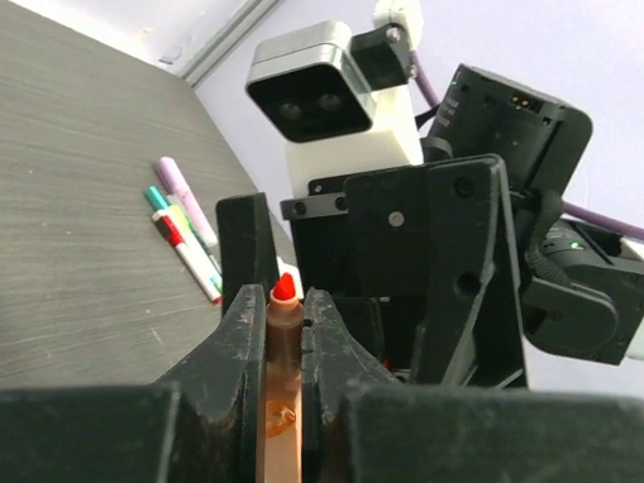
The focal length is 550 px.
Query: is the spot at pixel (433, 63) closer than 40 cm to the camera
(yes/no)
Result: no
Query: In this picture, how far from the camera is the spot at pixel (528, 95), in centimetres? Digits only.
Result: 25.0
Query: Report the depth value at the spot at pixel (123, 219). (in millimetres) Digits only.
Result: 505
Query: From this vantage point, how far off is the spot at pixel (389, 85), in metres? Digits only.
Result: 0.213
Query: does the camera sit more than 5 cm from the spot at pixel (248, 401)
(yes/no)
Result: yes
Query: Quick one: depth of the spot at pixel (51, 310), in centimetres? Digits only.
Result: 36.8
